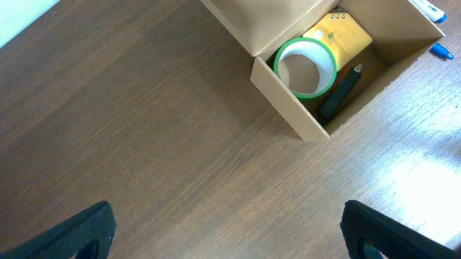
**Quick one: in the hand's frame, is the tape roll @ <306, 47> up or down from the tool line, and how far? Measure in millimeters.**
Up 30 mm

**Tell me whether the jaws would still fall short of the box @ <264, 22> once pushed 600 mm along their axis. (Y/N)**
N

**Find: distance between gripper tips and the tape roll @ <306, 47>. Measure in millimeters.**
~323 mm

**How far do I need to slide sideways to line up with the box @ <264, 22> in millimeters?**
Right 41 mm

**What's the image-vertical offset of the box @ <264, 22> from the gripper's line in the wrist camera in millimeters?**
Up 65 mm

